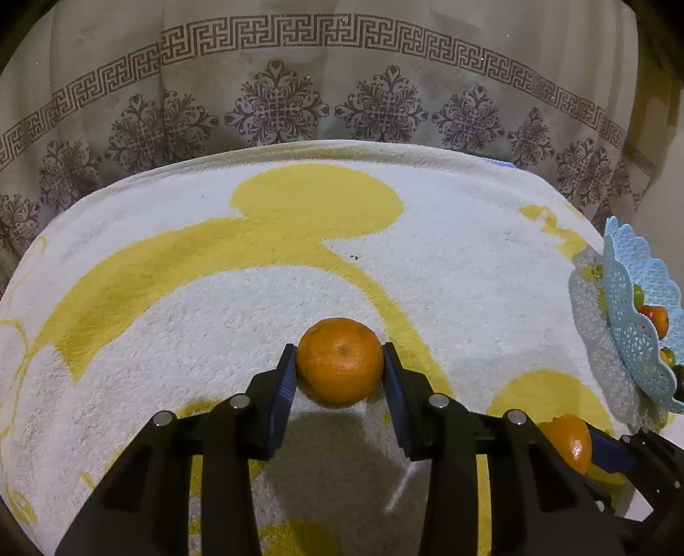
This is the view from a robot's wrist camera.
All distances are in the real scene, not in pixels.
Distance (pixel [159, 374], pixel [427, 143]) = 45.4cm
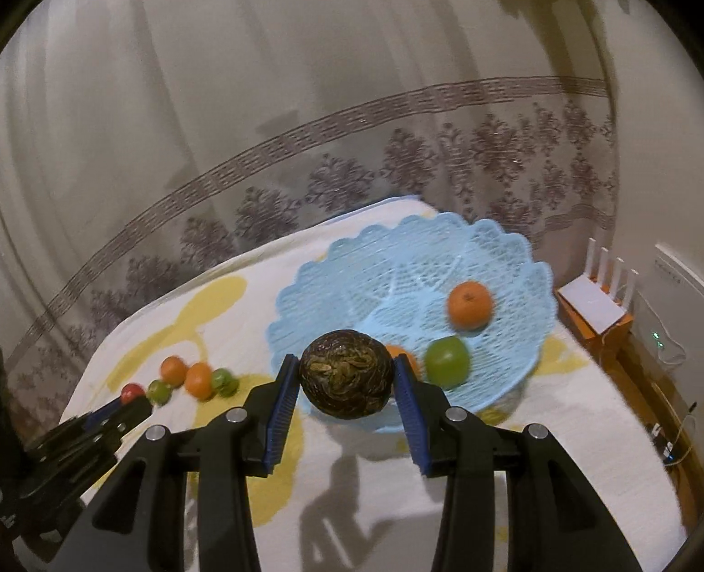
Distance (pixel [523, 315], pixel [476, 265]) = 7.7cm
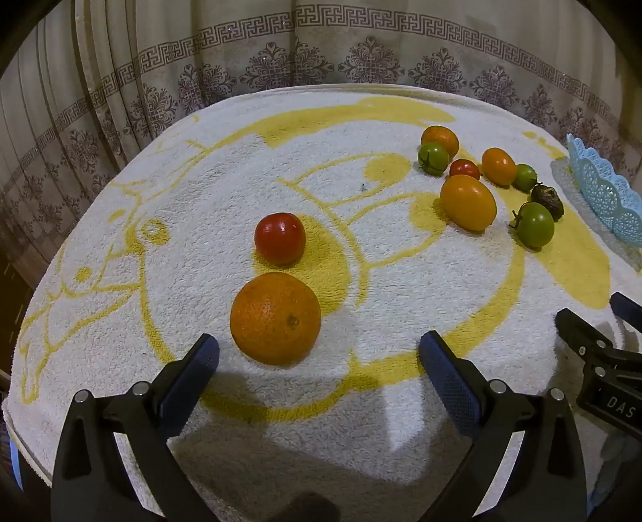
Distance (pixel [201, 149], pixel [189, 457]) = 28.3cm
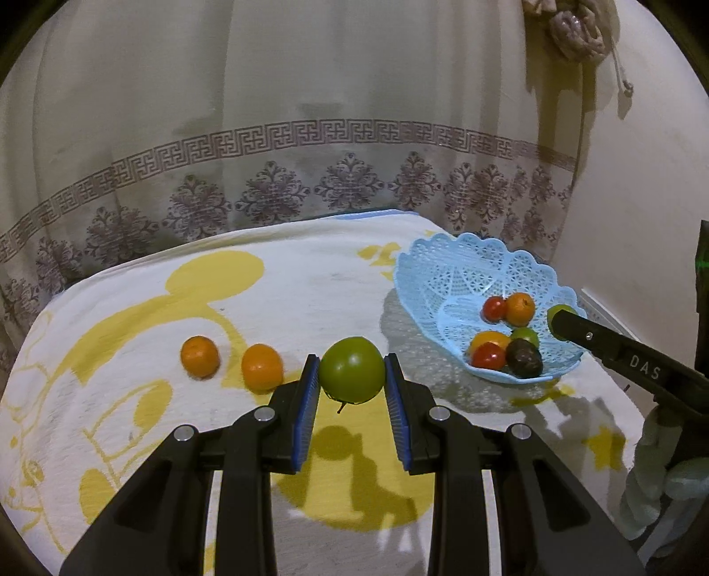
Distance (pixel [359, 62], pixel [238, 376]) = 53.5cm
